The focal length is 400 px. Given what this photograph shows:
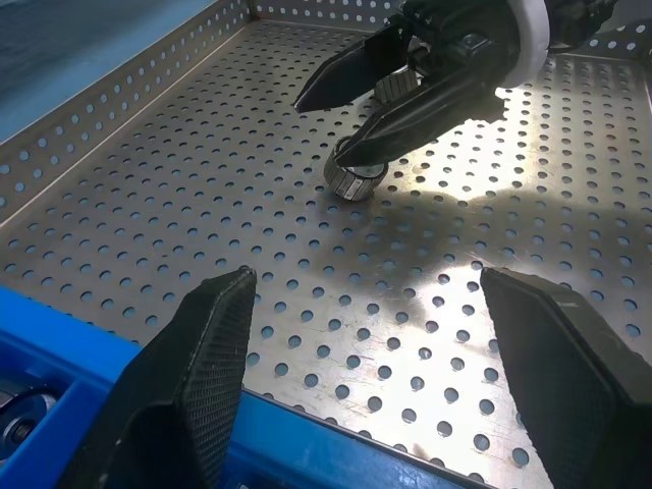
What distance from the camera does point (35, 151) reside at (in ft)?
0.890

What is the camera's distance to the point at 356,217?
0.806ft

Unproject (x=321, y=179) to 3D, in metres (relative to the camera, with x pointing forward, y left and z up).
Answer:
(0.268, 0.003, 0.046)

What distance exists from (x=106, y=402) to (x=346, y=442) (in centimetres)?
6.7

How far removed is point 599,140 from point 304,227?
0.226 m

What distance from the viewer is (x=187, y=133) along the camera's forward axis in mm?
315

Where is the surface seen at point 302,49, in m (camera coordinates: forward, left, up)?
(0.401, 0.024, 0.203)

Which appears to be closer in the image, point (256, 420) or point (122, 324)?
point (256, 420)

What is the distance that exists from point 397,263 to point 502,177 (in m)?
0.105

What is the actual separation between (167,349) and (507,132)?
0.979 feet

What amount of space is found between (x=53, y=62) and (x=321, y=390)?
463 millimetres

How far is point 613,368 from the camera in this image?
62mm

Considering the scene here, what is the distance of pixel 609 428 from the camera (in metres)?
0.060

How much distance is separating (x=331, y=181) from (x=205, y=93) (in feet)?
0.615

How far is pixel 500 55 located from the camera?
0.181m

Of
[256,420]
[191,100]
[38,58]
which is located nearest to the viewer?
[256,420]

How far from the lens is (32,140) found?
0.878ft

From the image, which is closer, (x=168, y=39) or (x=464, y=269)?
(x=464, y=269)

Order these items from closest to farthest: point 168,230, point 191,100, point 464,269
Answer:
point 464,269 → point 168,230 → point 191,100

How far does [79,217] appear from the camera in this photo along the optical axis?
0.261 meters

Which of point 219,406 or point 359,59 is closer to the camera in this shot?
point 219,406

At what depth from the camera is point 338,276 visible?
0.709 feet

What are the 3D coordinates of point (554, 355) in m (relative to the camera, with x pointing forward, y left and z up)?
(0.072, -0.042, -0.020)
